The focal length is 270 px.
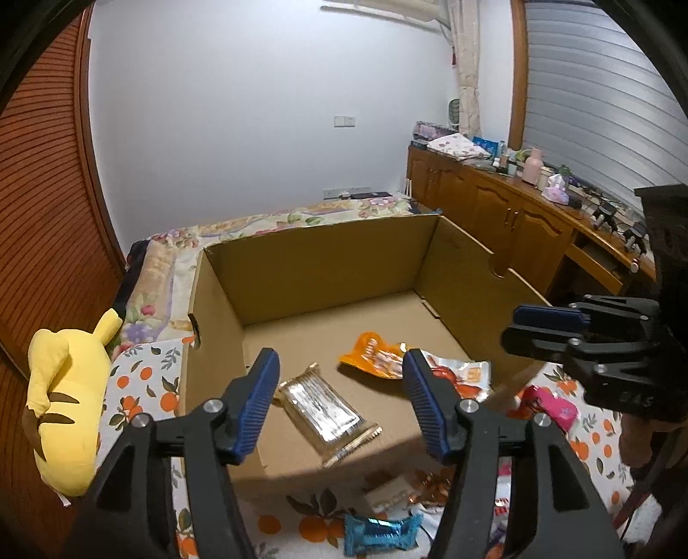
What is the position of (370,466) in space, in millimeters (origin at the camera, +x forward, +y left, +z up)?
(154, -20, -127)

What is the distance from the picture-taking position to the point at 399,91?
168.4 cm

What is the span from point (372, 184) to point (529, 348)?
2.255 meters

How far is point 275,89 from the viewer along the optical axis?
1.429 metres

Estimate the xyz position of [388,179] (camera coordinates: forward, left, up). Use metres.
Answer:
(2.186, -0.414, 0.945)

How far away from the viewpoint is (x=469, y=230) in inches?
64.37

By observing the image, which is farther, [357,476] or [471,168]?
[471,168]

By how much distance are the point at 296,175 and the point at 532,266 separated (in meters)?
1.750

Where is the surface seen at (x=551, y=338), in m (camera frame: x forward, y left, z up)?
(0.109, -0.115, -0.029)

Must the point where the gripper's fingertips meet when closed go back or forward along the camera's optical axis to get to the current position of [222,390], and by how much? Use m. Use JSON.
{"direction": "forward", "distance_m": 0.059}

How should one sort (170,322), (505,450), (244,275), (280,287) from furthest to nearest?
(170,322)
(280,287)
(244,275)
(505,450)

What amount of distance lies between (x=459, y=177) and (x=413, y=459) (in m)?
1.809

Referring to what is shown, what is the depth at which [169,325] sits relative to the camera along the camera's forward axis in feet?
2.121

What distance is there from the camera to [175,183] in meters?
1.570

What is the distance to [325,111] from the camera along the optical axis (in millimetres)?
1650

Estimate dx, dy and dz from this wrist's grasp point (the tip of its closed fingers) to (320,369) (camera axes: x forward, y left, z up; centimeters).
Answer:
(16.1, 2.4, -6.0)

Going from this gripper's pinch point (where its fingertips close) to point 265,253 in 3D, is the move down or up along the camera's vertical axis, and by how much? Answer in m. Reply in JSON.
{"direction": "up", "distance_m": 0.072}

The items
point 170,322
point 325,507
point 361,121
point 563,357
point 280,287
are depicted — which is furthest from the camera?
point 361,121

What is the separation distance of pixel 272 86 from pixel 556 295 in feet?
7.419

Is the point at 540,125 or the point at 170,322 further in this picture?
the point at 540,125

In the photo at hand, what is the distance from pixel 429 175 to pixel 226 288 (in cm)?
201.0

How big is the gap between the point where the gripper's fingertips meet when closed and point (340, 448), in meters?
0.134

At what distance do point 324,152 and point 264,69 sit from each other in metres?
0.823

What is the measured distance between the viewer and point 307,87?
148.9cm

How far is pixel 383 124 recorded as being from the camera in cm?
184.1

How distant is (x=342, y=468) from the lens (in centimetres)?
12.3

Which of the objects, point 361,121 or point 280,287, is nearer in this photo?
point 280,287
